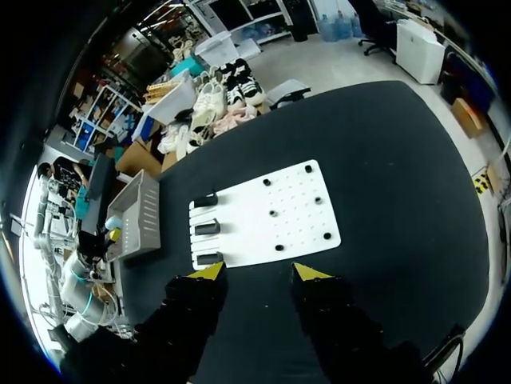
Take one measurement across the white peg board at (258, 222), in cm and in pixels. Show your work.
Actual size ≈ 15.5 cm
Endpoints: (248, 182), (269, 261)
Size in pixels = √((269 - 248)² + (261 - 182)²) = 82 px
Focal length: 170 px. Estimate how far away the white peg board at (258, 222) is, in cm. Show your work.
Distance from the camera = focal length · actual size / size in pixels = 170 · 15.5 / 82 = 32.1 cm
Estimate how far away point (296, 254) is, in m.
0.260
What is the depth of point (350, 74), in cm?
120.0
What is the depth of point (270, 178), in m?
0.317
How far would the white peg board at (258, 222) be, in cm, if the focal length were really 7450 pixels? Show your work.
Distance from the camera = focal length · actual size / size in pixels = 7450 · 15.5 / 82 = 1408.2 cm
